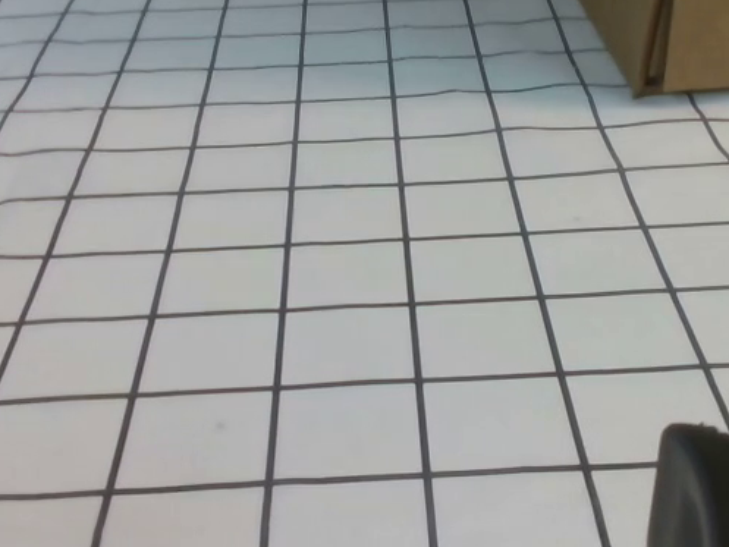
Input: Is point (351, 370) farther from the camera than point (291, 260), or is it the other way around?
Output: Point (291, 260) is further.
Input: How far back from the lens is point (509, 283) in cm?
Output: Somewhere near 33.2 cm.
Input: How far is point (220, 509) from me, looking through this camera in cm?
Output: About 26.2 cm from the camera.
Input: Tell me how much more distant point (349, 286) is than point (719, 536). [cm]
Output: About 25.1 cm further away.
